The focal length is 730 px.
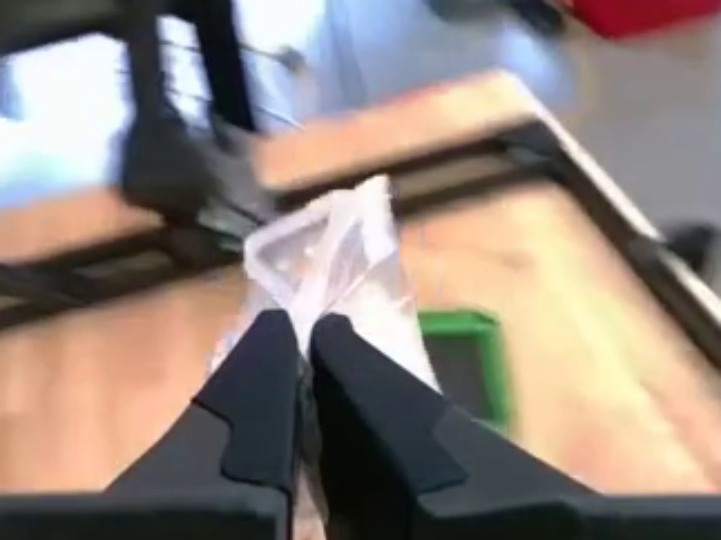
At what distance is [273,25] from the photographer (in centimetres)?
268.1

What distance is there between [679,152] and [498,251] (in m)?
1.604

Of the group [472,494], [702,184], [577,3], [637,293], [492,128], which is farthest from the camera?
[577,3]

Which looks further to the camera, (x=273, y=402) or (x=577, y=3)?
(x=577, y=3)

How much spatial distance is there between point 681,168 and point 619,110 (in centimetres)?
27.6

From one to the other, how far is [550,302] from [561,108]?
1737mm

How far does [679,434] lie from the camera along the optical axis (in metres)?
0.574

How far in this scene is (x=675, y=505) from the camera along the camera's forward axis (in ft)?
0.129

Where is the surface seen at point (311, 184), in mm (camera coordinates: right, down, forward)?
(-54, -91, 764)

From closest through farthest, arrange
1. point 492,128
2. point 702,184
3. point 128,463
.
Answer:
point 128,463 → point 492,128 → point 702,184

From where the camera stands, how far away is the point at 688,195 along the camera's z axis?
1.995 metres

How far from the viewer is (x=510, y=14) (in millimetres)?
2635

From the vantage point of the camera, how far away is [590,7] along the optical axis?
2.458 meters

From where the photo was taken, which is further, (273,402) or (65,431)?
(65,431)

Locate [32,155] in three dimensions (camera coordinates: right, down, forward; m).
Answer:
(-1.040, -0.363, 2.135)

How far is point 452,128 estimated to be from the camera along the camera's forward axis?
822 mm

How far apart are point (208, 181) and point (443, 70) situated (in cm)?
194.3

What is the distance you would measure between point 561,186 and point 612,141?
150.8cm

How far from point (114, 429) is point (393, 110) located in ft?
1.579

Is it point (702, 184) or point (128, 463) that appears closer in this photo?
point (128, 463)

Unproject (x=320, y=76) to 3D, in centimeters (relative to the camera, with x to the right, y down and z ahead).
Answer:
(-14.0, -65.8, 243.5)

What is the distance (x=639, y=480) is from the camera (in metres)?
0.553

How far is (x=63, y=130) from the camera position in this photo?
2.202 meters
